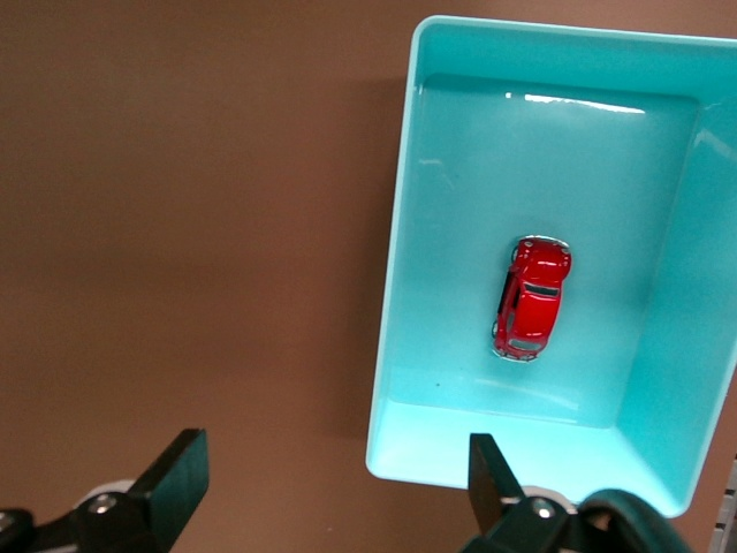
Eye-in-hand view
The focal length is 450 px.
Operator: What depth does the camera see the red beetle toy at (532, 297) at? Report lengths in millimetres. Leave out the unit.
Robot: 362
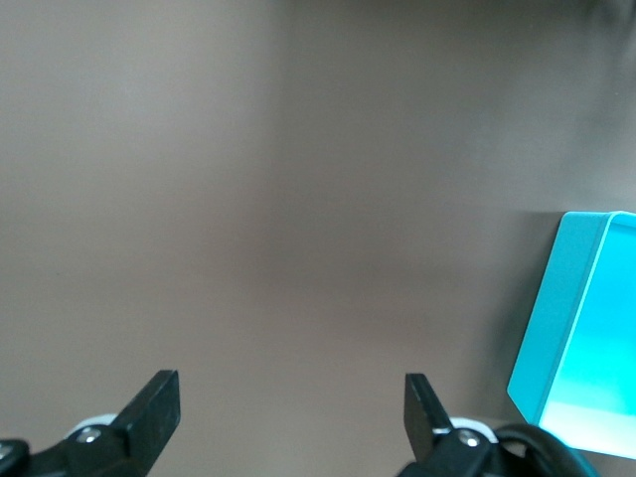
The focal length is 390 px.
Operator: What depth does the camera see point (509, 367) at? Report lengths in millimetres. Leave out the unit.
Robot: 601
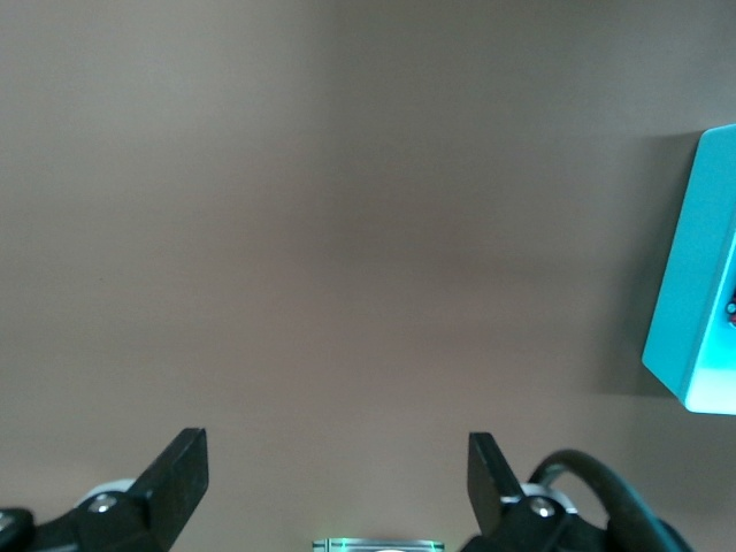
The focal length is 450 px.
Operator: What depth does the camera see the blue box at (699, 288) at? Report lengths in millimetres. Leave out the unit.
Robot: 488
